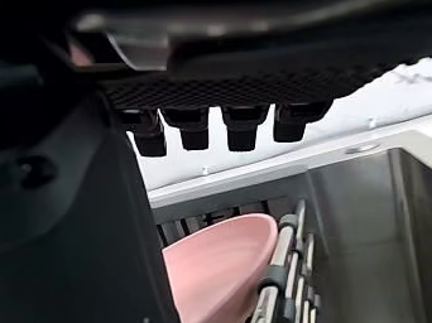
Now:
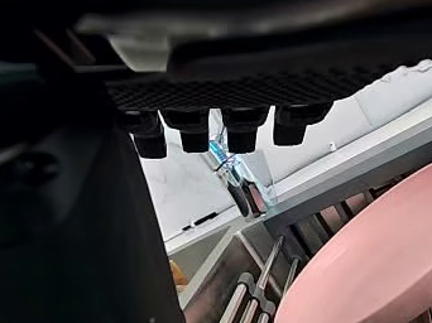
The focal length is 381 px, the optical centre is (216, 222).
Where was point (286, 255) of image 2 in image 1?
hidden
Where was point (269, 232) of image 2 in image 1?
hidden
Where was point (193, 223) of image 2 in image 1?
hidden
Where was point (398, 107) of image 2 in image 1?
[267, 150]
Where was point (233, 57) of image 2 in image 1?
on the gripper
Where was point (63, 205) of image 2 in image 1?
on the gripper
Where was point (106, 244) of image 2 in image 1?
on the gripper
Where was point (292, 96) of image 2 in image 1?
on the gripper
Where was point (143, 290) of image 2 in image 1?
on the gripper
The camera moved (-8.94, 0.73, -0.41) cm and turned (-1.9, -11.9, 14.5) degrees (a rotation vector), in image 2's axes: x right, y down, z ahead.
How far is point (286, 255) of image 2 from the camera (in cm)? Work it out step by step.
Same point in image 1: hidden, so can't triangulate
Depth ≈ 41.0 cm
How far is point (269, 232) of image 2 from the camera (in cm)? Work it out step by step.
Same point in image 1: hidden, so can't triangulate
Depth ≈ 43.1 cm
